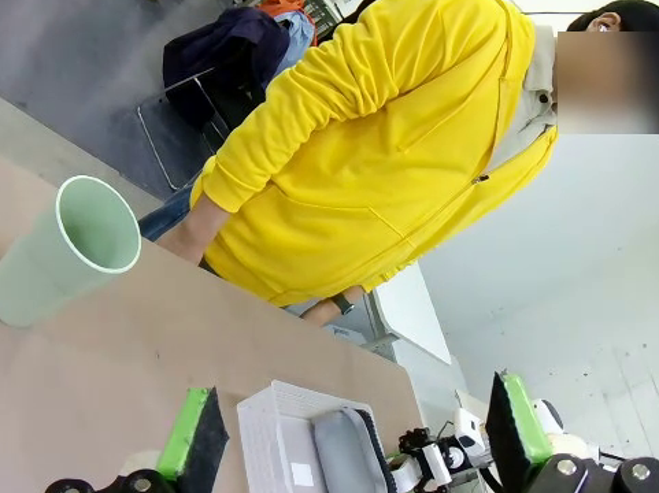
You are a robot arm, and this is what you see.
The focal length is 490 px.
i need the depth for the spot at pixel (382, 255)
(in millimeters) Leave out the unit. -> 865
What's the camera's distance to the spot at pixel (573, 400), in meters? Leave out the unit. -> 3.171
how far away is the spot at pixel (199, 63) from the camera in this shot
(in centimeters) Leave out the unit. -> 219.8
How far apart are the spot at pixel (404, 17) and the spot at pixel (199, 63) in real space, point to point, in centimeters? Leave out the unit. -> 178.4
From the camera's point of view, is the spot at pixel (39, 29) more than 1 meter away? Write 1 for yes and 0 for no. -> 1
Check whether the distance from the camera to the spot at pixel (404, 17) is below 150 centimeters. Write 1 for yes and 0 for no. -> 1
